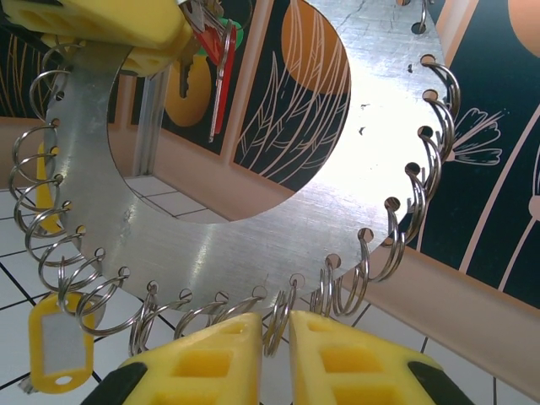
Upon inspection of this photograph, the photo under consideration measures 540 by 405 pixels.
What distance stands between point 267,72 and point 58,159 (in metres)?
0.613

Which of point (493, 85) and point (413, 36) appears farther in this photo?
point (493, 85)

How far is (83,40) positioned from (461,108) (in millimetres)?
526

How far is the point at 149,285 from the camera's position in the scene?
0.106m

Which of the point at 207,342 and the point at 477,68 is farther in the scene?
the point at 477,68

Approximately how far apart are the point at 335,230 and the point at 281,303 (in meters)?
0.027

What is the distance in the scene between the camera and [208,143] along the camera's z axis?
0.788 m

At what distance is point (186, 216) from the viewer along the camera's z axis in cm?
69.8

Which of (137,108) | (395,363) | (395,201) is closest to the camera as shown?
(395,363)

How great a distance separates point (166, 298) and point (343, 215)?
0.061 metres

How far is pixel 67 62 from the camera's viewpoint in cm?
12.6

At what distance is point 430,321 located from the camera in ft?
1.851

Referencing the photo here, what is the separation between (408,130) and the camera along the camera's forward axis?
9.4 cm

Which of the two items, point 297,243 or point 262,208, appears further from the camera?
point 262,208

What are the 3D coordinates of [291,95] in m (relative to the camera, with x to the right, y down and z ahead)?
(0.043, -0.216, 0.652)

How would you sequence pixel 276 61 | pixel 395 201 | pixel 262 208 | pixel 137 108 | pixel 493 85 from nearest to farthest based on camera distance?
pixel 395 201
pixel 493 85
pixel 276 61
pixel 262 208
pixel 137 108

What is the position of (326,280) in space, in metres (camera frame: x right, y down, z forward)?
(0.017, 0.022, 0.098)

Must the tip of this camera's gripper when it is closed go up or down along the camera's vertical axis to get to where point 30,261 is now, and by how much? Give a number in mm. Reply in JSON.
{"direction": "down", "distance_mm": 40}

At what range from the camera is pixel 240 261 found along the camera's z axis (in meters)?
0.103

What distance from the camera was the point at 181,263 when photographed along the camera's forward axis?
105 mm

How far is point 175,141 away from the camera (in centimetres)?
85.1

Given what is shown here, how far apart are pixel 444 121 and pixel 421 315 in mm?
567

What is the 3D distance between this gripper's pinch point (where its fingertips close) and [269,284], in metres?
0.013

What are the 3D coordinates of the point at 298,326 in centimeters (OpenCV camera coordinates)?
(0.7, 2.9, 7.9)

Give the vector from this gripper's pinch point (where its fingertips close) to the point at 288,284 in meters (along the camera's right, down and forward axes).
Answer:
(0.003, -0.011, 0.007)

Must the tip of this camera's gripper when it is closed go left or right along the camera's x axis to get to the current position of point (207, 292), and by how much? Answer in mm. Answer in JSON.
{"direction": "left", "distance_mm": 22}

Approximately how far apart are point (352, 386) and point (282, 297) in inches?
1.70
